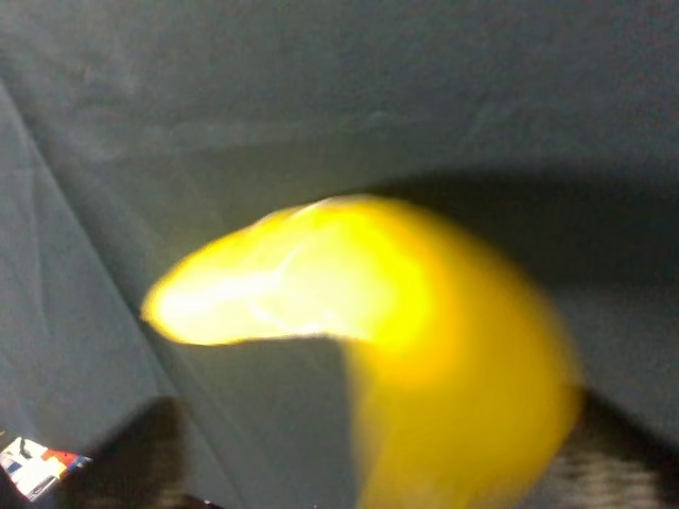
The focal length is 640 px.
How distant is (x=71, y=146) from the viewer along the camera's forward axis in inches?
10.12

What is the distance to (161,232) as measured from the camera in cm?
25.5

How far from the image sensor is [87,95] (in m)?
0.235

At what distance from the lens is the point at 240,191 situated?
218 mm

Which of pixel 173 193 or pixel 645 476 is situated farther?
pixel 173 193

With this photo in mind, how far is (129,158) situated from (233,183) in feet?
0.162

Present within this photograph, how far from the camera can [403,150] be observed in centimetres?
17.4

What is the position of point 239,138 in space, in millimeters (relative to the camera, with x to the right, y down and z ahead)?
(-32, -37, 205)

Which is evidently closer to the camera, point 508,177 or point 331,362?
point 508,177

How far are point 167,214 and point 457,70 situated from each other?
0.444 feet

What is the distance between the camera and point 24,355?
42.4cm

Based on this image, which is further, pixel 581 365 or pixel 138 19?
pixel 138 19

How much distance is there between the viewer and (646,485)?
9.8 centimetres

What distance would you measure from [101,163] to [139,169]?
0.022m

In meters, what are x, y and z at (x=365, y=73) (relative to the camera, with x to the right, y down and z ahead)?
(0.006, -0.047, 0.168)

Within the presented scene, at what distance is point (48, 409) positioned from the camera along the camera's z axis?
464mm

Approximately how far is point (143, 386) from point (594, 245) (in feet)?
0.872
